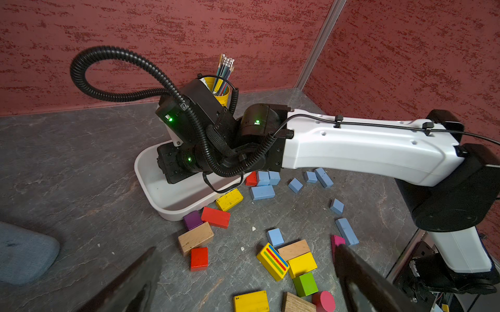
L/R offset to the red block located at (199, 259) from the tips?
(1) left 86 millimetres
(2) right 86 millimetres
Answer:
(1) left 86 millimetres
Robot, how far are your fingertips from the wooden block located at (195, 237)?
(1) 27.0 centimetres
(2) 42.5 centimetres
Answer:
(1) 27.0 centimetres
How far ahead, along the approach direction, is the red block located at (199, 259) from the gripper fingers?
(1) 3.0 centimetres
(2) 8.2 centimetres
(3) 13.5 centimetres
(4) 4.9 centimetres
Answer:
(3) 13.5 centimetres
